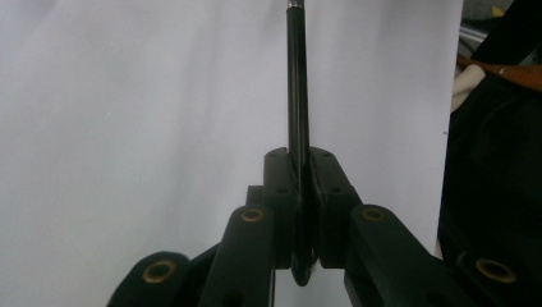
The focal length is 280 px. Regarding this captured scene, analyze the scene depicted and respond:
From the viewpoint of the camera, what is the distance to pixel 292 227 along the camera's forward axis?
7.9cm

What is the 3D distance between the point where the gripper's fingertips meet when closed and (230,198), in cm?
6.4

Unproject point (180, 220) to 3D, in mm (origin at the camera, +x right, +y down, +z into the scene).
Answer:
(-51, 38, 157)

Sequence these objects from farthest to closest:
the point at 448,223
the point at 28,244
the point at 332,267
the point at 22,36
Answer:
the point at 448,223 > the point at 22,36 > the point at 28,244 > the point at 332,267

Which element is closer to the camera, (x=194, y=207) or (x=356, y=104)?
(x=194, y=207)

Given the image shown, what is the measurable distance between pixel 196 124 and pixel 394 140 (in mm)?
134

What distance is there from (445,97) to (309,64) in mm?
107

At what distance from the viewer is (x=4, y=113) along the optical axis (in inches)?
6.49

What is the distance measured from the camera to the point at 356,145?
187mm

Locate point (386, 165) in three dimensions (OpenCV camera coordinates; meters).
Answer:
(0.077, 0.008, 0.185)

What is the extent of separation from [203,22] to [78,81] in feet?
0.309

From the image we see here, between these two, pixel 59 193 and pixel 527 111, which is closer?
pixel 59 193

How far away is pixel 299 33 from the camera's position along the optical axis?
0.095 m

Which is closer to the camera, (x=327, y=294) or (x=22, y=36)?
(x=327, y=294)

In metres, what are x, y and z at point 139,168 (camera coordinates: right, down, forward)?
(-0.078, 0.008, 0.164)

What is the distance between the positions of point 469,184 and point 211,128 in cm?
23.3

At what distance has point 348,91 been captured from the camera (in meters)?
0.200

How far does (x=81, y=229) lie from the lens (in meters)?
0.149

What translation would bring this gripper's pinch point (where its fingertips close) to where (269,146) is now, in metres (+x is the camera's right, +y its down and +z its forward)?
(-0.011, -0.012, 0.065)

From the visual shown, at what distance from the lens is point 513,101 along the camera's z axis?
270mm

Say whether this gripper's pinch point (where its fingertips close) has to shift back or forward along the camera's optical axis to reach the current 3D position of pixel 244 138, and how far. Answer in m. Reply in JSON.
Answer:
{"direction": "forward", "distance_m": 0.065}

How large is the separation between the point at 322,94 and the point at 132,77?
0.130 meters

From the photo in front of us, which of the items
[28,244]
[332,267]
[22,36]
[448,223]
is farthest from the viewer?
[448,223]

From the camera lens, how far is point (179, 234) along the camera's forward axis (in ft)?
0.508

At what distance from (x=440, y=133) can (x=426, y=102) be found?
25 millimetres

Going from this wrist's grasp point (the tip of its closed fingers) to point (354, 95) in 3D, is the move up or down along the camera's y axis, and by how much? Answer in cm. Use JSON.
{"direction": "up", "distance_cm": 5.0}

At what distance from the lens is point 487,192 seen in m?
0.236
